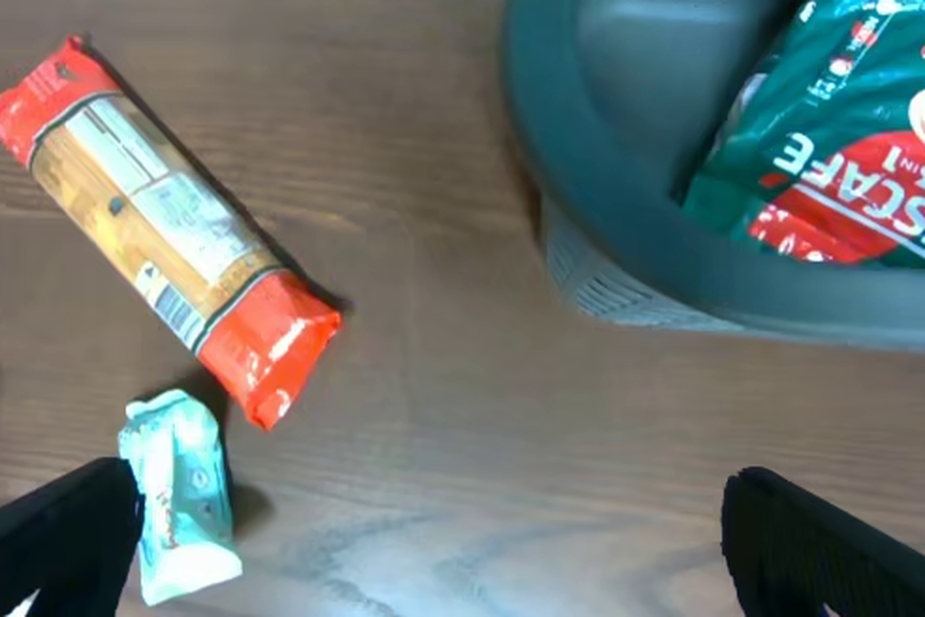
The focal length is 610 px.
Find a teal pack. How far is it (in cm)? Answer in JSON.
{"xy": [863, 172], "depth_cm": 32.6}
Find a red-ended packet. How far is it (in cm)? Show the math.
Position in the image: (232, 300)
Edge pixels: (118, 269), (212, 184)
Span in the image = sqrt((212 - 118)^2 + (269 - 184)^2) = 127 px
Physical span: about 8.1 cm
Distance from the camera = focal length * physical span / span in the image = 610 * 8.1 / 127 = 38.9 cm
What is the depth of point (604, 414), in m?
0.394
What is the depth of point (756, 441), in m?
0.389
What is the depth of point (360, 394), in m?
0.401
